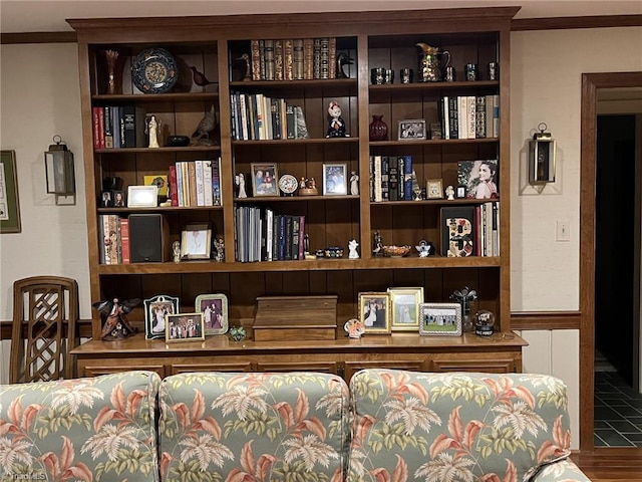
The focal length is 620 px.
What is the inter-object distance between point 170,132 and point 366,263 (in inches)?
54.0

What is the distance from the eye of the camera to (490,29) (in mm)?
3223

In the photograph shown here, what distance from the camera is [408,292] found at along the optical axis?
3.44m

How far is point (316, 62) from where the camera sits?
3316 millimetres

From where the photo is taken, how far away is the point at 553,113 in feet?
11.5

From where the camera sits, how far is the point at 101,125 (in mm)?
3377

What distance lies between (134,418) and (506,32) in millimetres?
2570

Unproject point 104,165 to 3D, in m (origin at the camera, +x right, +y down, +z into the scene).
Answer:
(-1.24, -0.43, 3.56)

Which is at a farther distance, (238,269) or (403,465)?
(238,269)

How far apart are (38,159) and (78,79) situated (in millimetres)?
524

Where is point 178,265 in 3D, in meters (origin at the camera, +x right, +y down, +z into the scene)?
(-0.78, 0.13, 3.38)

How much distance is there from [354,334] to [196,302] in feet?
3.05

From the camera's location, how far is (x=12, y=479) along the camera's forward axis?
2109 mm

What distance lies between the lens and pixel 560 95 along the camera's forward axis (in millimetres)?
3506

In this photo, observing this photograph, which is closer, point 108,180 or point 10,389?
point 10,389

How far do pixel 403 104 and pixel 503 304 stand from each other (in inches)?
49.1

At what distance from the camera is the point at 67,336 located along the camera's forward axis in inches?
143

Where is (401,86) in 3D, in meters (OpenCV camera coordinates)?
(0.43, -0.82, 3.29)

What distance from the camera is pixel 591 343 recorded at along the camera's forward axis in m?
3.60

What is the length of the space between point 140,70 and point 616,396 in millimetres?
4072
